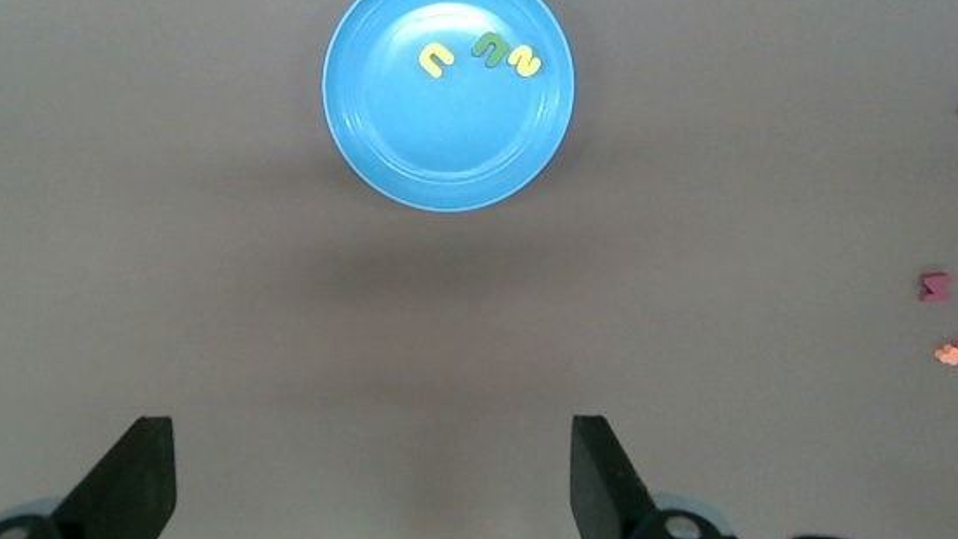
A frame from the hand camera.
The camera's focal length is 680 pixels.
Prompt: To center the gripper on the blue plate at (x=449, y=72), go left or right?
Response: Right

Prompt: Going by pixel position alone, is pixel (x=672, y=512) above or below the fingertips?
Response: Below

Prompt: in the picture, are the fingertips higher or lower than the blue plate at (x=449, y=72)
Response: Lower

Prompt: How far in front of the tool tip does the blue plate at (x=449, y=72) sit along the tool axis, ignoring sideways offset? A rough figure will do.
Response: 0.39 metres

